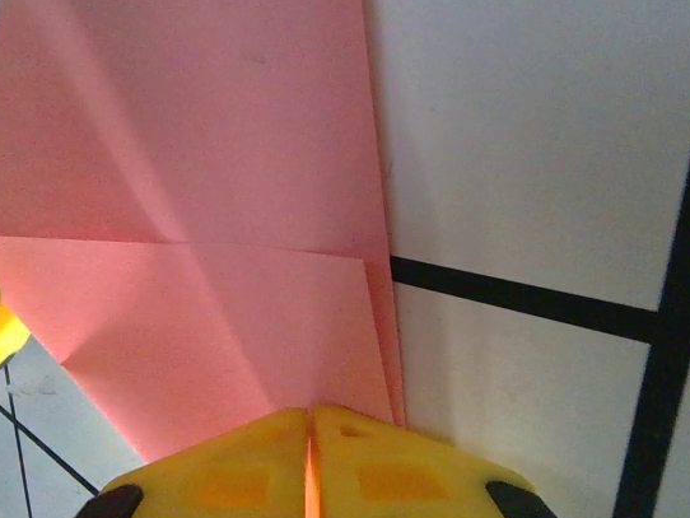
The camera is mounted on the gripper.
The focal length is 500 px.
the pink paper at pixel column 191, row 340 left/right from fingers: left: 25 mm
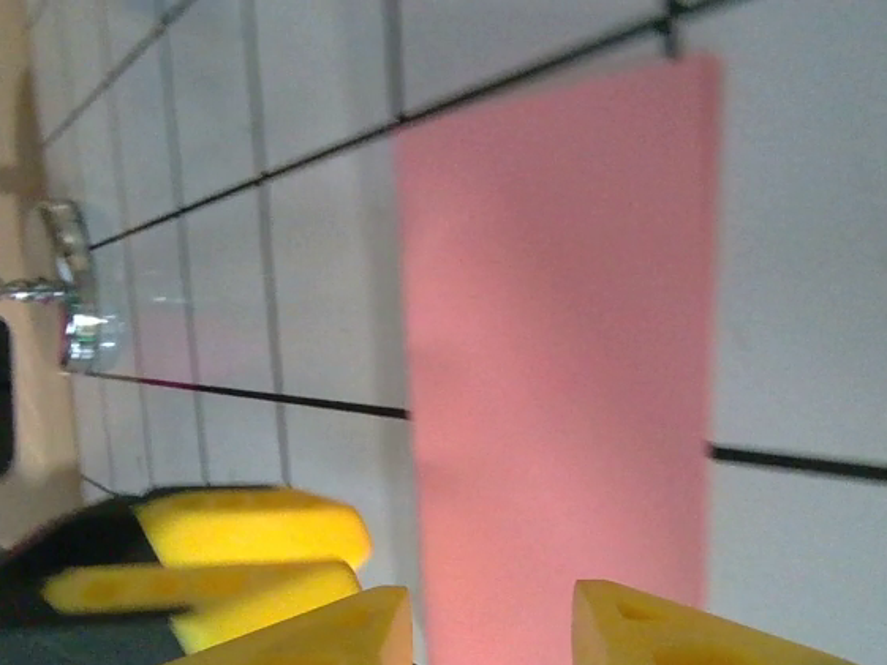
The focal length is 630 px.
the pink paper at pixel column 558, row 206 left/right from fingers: right: 20 mm
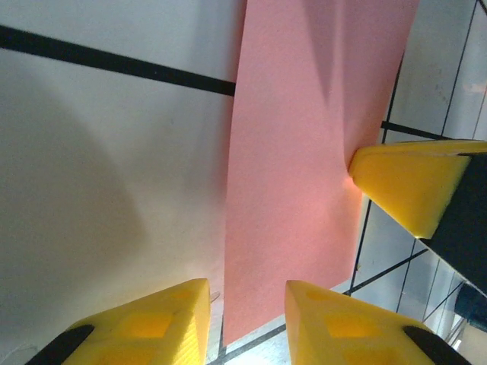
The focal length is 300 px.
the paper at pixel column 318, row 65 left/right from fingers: right: 27 mm
